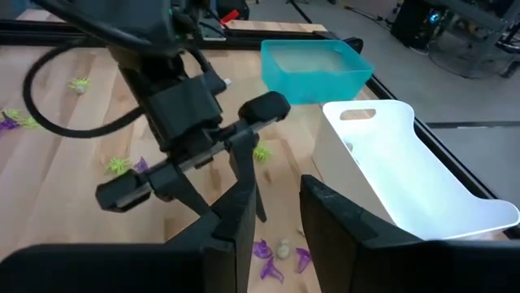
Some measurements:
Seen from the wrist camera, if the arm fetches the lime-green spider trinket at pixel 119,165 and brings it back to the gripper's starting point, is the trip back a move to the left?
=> No.
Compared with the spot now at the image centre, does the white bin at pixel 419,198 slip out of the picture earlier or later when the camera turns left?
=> Earlier.
